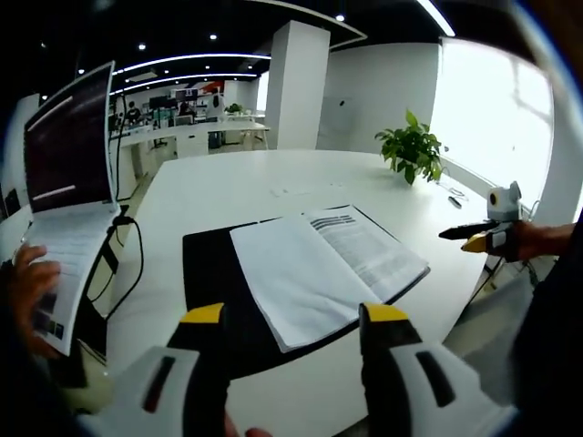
- Compute the depth of the surface at (392, 103) in camera coordinates. [metres]
- 2.18 m
- From the camera, how far is the black folder seen at (205, 264)? [metres]
- 0.33 m
- What is the distance between the camera and the potted plant seen at (412, 147)? [metres]
- 0.78 m
- How far is the surface at (324, 182) from me, looking through this camera? [metres]
- 0.73 m
- Tell me the distance from the viewpoint to the surface at (267, 148). [metres]
- 3.02 m
- Please tell me the depth of the surface at (339, 141) as seen from the camera. [metres]
- 3.27 m
- Give the depth of the surface at (318, 91) relative to the camera. [metres]
- 2.55 m
- How far is the surface at (255, 381) from me, looking through this camera? [metres]
- 0.17 m
